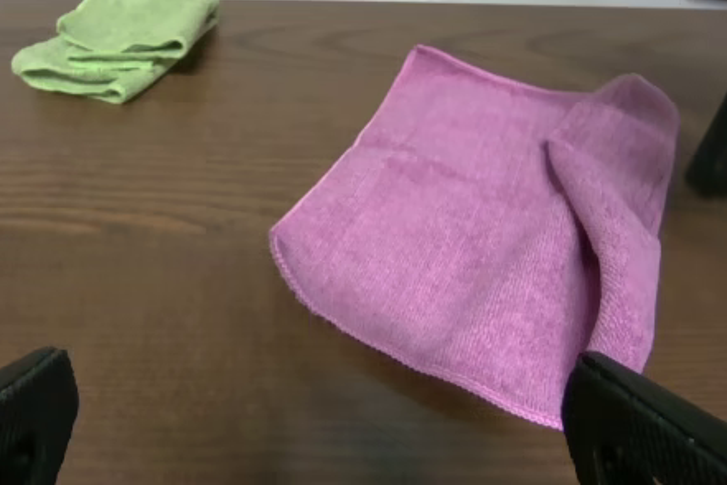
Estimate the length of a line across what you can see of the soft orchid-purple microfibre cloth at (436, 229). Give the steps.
Actual size ≈ 21.7 cm
Opposite edges: (292, 210), (658, 260)
Size in pixels = sqrt((658 - 292)^2 + (260 - 210)^2) = 369 px
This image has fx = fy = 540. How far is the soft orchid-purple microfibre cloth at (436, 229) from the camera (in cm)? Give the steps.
Depth = focal length * actual size / size in pixels = 540 * 21.7 / 369 = 31.8 cm
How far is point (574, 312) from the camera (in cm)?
28.8
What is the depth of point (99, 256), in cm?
30.6
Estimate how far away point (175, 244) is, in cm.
31.5
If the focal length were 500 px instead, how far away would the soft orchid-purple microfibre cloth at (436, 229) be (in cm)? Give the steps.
Depth = focal length * actual size / size in pixels = 500 * 21.7 / 369 = 29.4 cm
